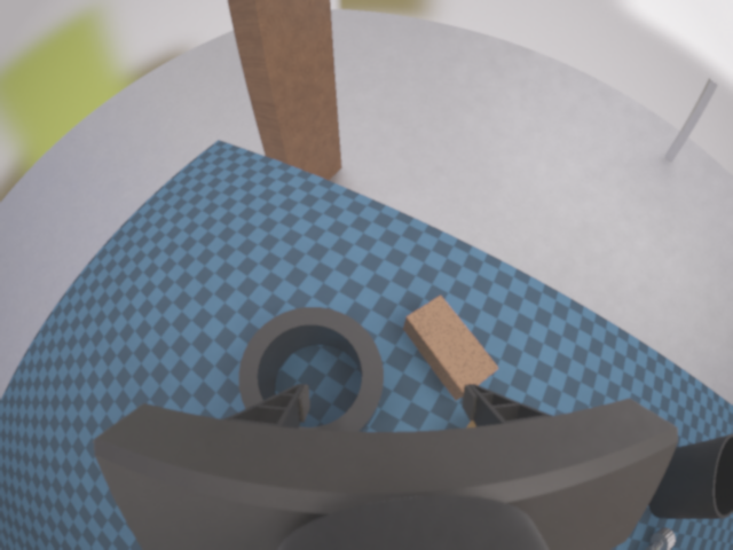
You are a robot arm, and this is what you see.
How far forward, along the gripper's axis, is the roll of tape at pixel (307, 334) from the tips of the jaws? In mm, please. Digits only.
103
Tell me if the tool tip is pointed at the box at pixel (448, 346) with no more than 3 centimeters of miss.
nope
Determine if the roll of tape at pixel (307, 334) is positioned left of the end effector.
yep
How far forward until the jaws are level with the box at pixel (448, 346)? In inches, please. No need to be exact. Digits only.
4
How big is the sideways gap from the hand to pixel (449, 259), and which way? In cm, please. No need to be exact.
8 right
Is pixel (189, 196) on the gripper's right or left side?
left
